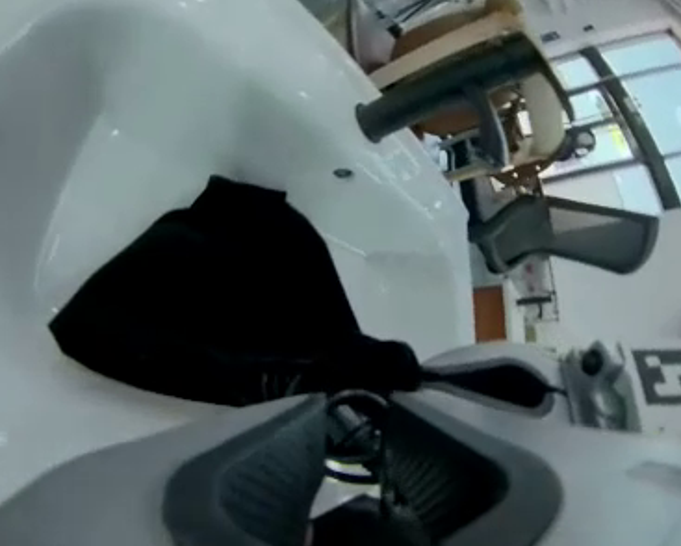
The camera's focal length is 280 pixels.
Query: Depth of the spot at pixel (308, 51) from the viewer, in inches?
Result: 8.2 in
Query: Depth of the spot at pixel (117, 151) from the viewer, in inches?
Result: 7.6 in
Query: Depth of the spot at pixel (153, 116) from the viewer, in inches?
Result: 7.5 in
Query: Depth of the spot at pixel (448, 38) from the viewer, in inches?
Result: 11.7 in
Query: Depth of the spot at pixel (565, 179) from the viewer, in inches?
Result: 135.8 in
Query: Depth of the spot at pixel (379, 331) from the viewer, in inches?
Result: 17.7 in
